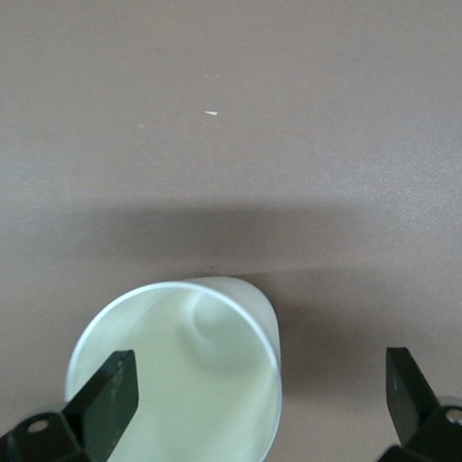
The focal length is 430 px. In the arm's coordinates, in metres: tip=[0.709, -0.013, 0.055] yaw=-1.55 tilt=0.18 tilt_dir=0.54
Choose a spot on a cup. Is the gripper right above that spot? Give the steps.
Cup: pixel (177, 370)
Spot straight below the gripper: (273, 330)
Offset right in the picture: about -0.047 m
Offset up in the picture: about -0.021 m
Picture right, in the arm's axes = (cos(yaw), sin(yaw)) = (cos(-1.55), sin(-1.55)) = (0.021, -1.000)
Picture up, in the arm's axes = (-sin(yaw), cos(yaw)) = (1.000, 0.021)
Move = offset right * picture right + offset up * picture up = -0.047 * (0.021, -1.000) + (-0.021) * (1.000, 0.021) = (-0.022, 0.047) m
New position = tip + move = (0.709, -0.013) + (-0.022, 0.047) = (0.687, 0.034) m
Distance to move = sqrt((-0.022)^2 + 0.047^2) = 0.052 m
Lined up (within 0.02 m)? 0.052 >= 0.02, so no
